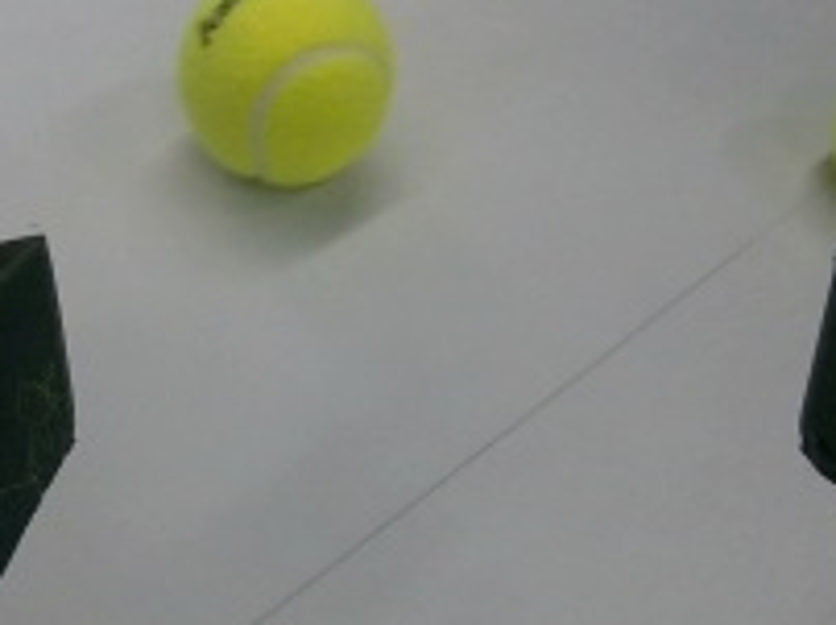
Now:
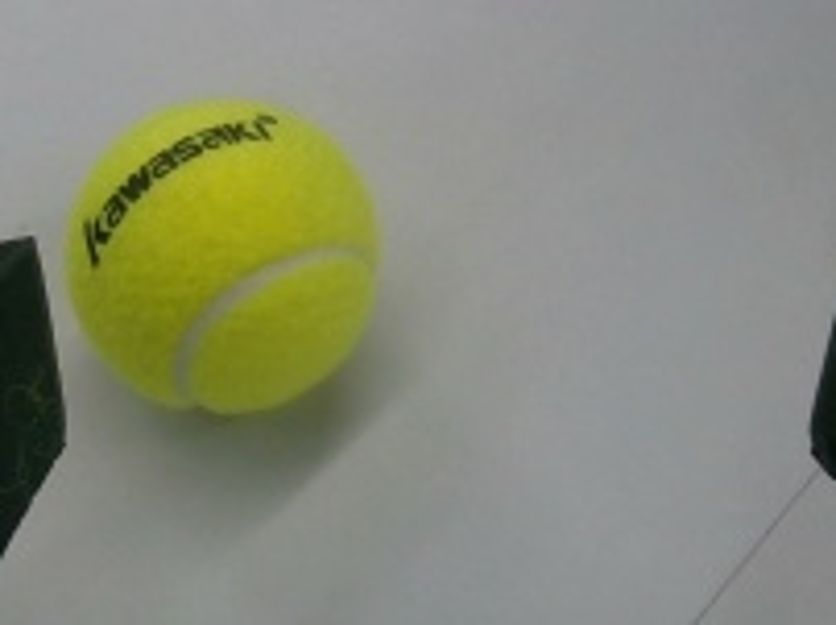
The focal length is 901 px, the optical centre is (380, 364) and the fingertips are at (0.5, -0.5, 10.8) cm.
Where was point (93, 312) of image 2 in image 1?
[199, 81]
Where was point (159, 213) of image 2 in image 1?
[253, 8]
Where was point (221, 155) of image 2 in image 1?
out of view
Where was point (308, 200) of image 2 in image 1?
[351, 15]
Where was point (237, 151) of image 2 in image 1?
out of view
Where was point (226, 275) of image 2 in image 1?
[294, 49]
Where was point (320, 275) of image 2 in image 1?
[354, 64]
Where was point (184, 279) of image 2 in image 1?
[267, 49]
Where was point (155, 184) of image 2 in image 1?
out of view
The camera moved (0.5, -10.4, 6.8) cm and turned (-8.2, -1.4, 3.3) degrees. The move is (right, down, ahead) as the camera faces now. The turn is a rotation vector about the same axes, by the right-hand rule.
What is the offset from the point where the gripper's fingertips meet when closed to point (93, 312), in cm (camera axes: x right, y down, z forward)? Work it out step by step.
Same point in image 1: (199, 81)
Lens distortion: small
With the camera's turn undone = (199, 81) rotated by (8.2, 1.4, -3.3) degrees = (192, -55)
Shift in y = -55 - 312 = -367 px
Pixels from centre = -55 - 364 = -419 px
Depth = (focal length × move down - pixels from centre × move ahead) / shift = (901 × (-10.4) - (-419) × 6.8) / (-367) = (-9370.4 - (-2849.2)) / (-367) = -6521.2 / (-367) = 17.8 cm
Right of the camera = (x - centre x) × depth / focal length = (93 - 380) × 17.8 / 901 = -5.7 cm
Down from the camera = (y - centre y) × depth / focal length = (312 - 364) × 17.8 / 901 = -1.0 cm
From the fingertips = (right, down, depth) - fingertips = (-5.7, -1.0, 17.8) - (0.5, -0.5, 10.8) = (-6.2, -0.5, 7.0) cm
Between the fingers? no
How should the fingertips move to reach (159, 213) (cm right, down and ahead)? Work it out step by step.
Same point in image 1: (253, 8)
Lens distortion: small
With the camera's turn undone = (253, 8) rotated by (8.2, 1.4, -3.3) degrees = (242, -141)
Shift in y = -141 - 213 = -354 px
Pixels from centre = -141 - 364 = -505 px
Depth = (focal length × move down - pixels from centre × move ahead) / shift = (901 × (-10.4) - (-505) × 6.8) / (-354) = (-9370.4 - (-3434)) / (-354) = -5936.4 / (-354) = 16.8 cm
Right of the camera = (x - centre x) × depth / focal length = (159 - 380) × 16.8 / 901 = -4.1 cm
Down from the camera = (y - centre y) × depth / focal length = (213 - 364) × 16.8 / 901 = -2.8 cm
From the fingertips = (right, down, depth) - fingertips = (-4.1, -2.8, 16.8) - (0.5, -0.5, 10.8) = (-4.6, -2.3, 6.0) cm
Between the fingers? no
